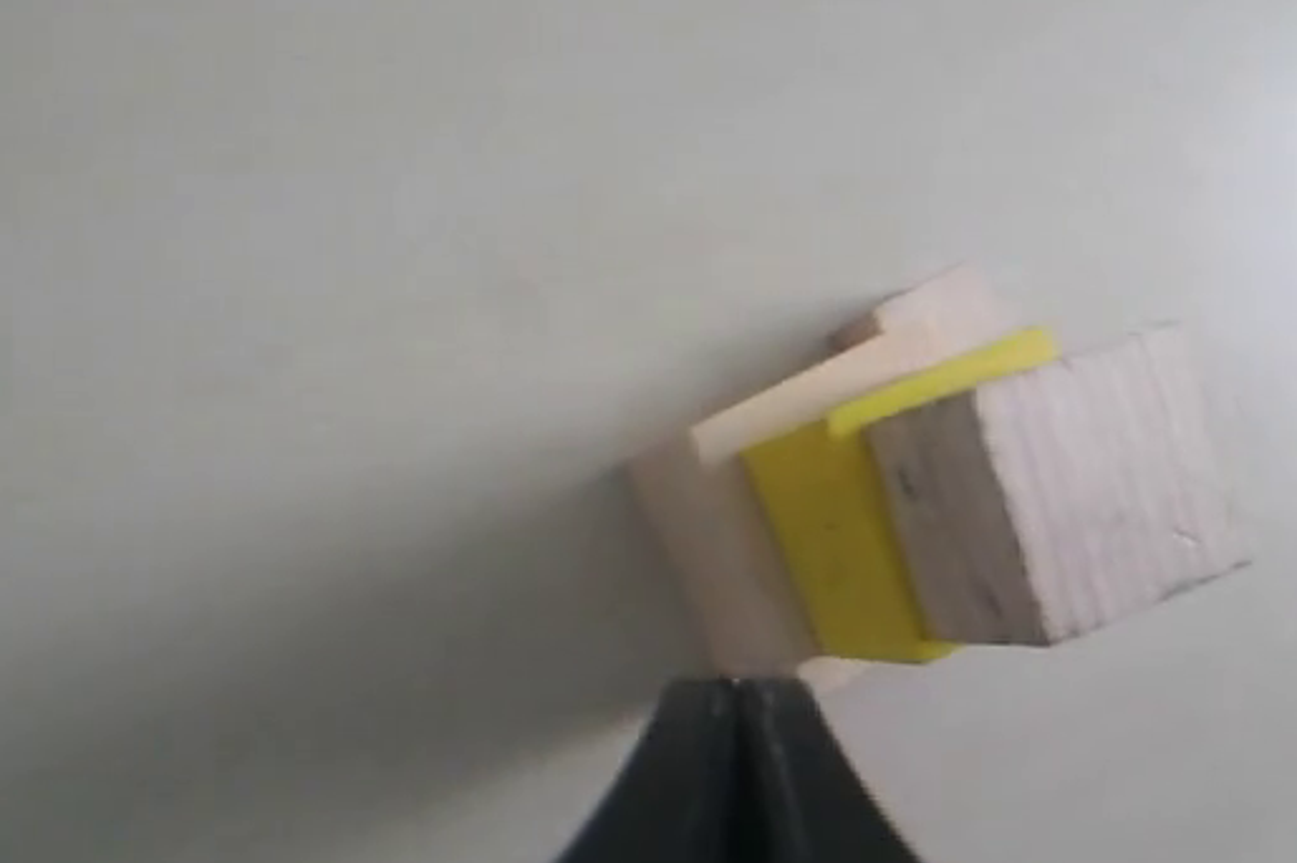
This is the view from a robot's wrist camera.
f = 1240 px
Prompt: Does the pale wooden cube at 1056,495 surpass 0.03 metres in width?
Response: Yes.

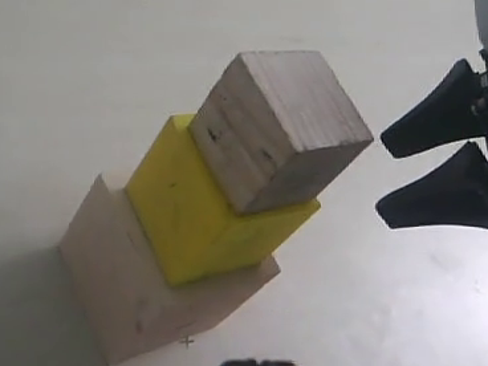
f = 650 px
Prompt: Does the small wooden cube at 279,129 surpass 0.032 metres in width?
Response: Yes.

